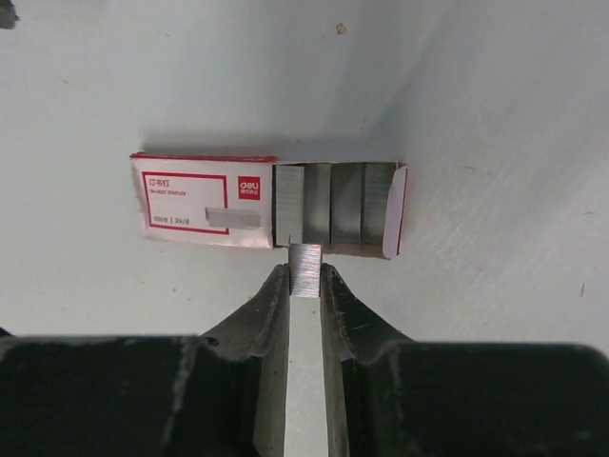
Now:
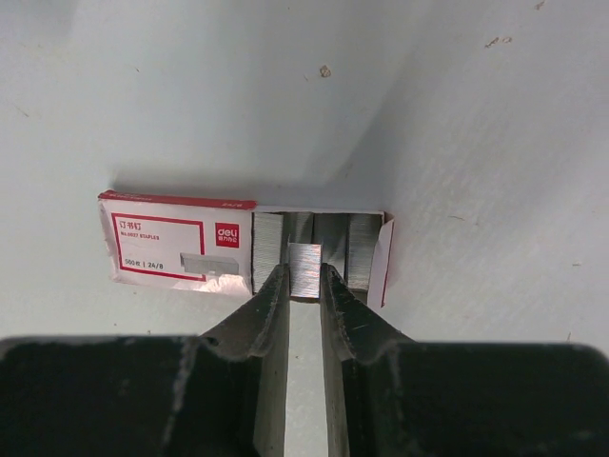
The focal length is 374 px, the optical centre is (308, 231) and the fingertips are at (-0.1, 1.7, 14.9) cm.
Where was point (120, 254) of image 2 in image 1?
[149, 212]
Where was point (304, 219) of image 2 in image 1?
[323, 170]
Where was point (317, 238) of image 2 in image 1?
[335, 188]
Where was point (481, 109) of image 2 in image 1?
[492, 60]
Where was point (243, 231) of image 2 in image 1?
[264, 184]
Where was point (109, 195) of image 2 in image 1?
[140, 155]
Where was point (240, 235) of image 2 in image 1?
[261, 187]
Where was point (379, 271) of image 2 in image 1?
[393, 223]
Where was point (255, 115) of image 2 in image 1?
[275, 73]
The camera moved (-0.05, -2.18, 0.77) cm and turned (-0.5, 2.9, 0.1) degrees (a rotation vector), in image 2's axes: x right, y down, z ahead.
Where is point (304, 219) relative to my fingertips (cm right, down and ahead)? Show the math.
Match in image 1: (323, 170)
Lens distortion: small
With the camera's turn undone = (323, 170) rotated by (0.5, -2.9, -0.1) degrees = (304, 167)
Shift in y = 167 - 219 = -52 px
Pixels from centre = 167 - 231 = -64 px
Depth = (focal length * move down - pixels from centre * move ahead) / shift = (374 * (-2.18) - (-64) * 0.77) / (-52) = (-815.32 - (-49.28)) / (-52) = -766.04 / (-52) = 14.7 cm
Right of the camera = (x - centre x) * depth / focal length = (304 - 308) * 14.7 / 374 = -0.2 cm
Down from the camera = (y - centre y) * depth / focal length = (219 - 231) * 14.7 / 374 = -0.5 cm
From the fingertips = (right, down, depth) - fingertips = (-0.2, -0.5, 14.7) - (-0.1, 1.7, 14.9) = (-0.1, -2.2, -0.2) cm
Would the fingertips close on that exact spot? no
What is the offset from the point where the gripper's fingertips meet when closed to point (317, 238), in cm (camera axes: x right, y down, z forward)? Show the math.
Match in image 1: (335, 188)
Lens distortion: small
With the camera's turn undone = (335, 188) rotated by (0.5, -2.9, -0.1) degrees = (316, 185)
Shift in y = 185 - 238 = -53 px
Pixels from centre = 185 - 231 = -46 px
Depth = (focal length * move down - pixels from centre * move ahead) / shift = (374 * (-2.18) - (-46) * 0.77) / (-53) = (-815.32 - (-35.42)) / (-53) = -779.9 / (-53) = 14.7 cm
Right of the camera = (x - centre x) * depth / focal length = (317 - 308) * 14.7 / 374 = 0.4 cm
Down from the camera = (y - centre y) * depth / focal length = (238 - 231) * 14.7 / 374 = 0.3 cm
From the fingertips = (right, down, depth) - fingertips = (0.4, 0.3, 14.7) - (-0.1, 1.7, 14.9) = (0.5, -1.4, -0.2) cm
Would the fingertips close on that exact spot? maybe
